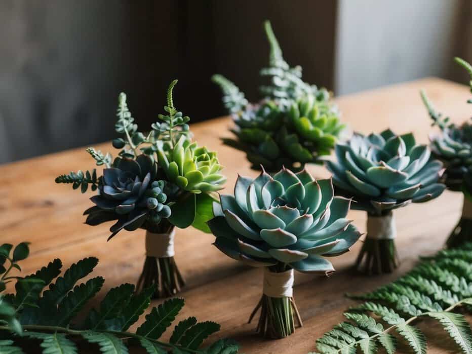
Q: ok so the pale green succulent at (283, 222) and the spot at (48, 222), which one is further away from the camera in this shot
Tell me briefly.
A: Probably the spot at (48, 222).
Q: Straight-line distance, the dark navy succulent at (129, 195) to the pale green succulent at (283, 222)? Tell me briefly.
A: Approximately 4.8 inches.
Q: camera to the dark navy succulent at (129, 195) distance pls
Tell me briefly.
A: Looks like 28.9 inches.
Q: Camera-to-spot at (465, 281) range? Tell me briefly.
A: Approximately 31.6 inches.
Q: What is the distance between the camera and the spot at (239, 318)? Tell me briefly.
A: 31.1 inches, roughly.
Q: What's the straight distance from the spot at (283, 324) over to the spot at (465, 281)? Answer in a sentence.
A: The distance is about 6.2 inches.
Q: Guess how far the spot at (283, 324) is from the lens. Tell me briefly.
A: Roughly 29.9 inches.
